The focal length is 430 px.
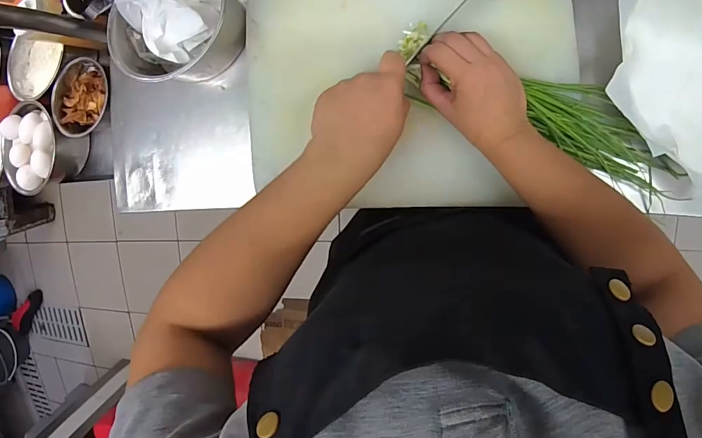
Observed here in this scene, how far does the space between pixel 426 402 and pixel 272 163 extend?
14.77 inches

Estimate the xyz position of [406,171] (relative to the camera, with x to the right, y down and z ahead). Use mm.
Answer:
(64, -55, 491)

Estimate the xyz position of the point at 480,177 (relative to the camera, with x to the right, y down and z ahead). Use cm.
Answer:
(14.6, -4.9, 47.2)

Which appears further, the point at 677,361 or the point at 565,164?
the point at 565,164

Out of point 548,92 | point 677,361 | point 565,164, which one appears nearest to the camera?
point 677,361

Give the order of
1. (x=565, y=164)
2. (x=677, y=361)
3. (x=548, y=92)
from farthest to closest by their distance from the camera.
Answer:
1. (x=548, y=92)
2. (x=565, y=164)
3. (x=677, y=361)

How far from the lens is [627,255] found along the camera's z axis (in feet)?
0.95

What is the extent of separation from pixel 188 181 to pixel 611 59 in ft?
1.96

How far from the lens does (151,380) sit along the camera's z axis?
0.26 m

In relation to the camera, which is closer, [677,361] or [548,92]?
[677,361]

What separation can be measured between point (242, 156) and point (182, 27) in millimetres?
184

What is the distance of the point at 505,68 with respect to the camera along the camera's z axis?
394 millimetres

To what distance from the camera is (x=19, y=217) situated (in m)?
1.37

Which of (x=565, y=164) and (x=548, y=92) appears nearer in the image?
(x=565, y=164)

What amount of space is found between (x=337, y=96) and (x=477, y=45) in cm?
14.8

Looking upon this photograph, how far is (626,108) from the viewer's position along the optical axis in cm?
39.5

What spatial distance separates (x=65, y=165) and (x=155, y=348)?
49.7 cm

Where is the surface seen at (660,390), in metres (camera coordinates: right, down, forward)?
(0.148, 0.078, 0.153)

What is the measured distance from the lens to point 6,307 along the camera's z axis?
5.798 feet

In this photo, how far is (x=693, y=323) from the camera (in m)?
0.23

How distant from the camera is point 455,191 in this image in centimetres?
47.9

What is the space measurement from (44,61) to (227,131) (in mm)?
423

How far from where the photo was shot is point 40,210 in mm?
1487
